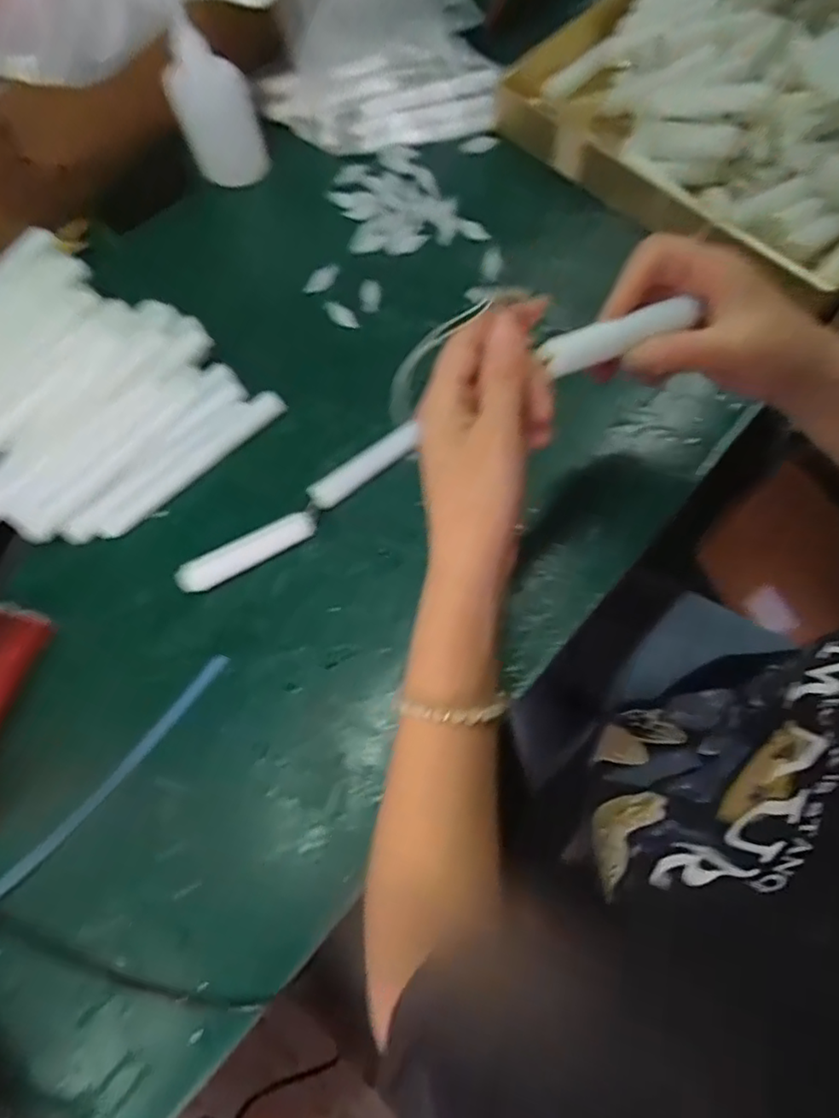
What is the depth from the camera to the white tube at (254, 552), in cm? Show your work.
Opposite edges: (177, 587), (315, 518)
Actual size parallel to the image plane ≈ 10.3 cm
Size in the image = √((315 − 177)² + (587 − 518)²) = 154 px
Focal length ≈ 630 px
Distance = focal length × actual size / size in the image = 630 × 10.3 / 154 = 42.1 cm
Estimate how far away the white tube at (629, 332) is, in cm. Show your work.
Opposite edges: (542, 363), (701, 307)
Actual size parallel to the image plane ≈ 8.2 cm
Size in the image = √((701 − 542)² + (363 − 307)²) = 169 px
Distance = focal length × actual size / size in the image = 630 × 8.2 / 169 = 30.6 cm
